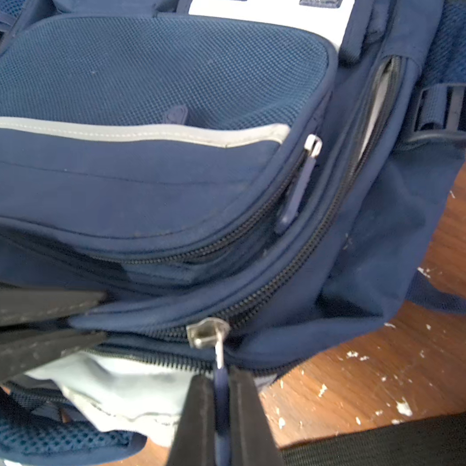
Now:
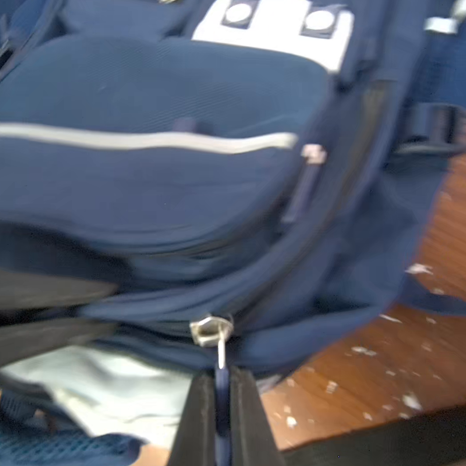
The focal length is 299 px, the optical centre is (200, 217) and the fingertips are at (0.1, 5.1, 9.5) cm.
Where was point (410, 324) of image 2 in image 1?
[407, 330]
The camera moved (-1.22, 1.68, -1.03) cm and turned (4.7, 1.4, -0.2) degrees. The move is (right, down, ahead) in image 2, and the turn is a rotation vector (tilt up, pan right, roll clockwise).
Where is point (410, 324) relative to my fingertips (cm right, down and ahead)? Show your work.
In image 1: (407, 330)
Lens distortion: small
Without the rotation = (407, 330) rotated by (-4.7, -1.4, 0.2) degrees = (403, 358)
Parallax in y = 358 - 324 = 34 px
Pixels from centre = 358 - 217 = 141 px
Depth = (focal length × move down - pixels from centre × move ahead) / parallax = (299 × 1.68 - 141 × (-1.03)) / 34 = (502.32 - (-145.23)) / 34 = 647.55 / 34 = 19.0 cm
Right of the camera ≈ 13.4 cm
Down from the camera ≈ 6.4 cm
Offset = (right, down, depth) - fingertips = (13.4, 6.4, 19.0) - (0.1, 5.1, 9.5) = (13.3, 1.3, 9.5) cm
Between the fingers? no
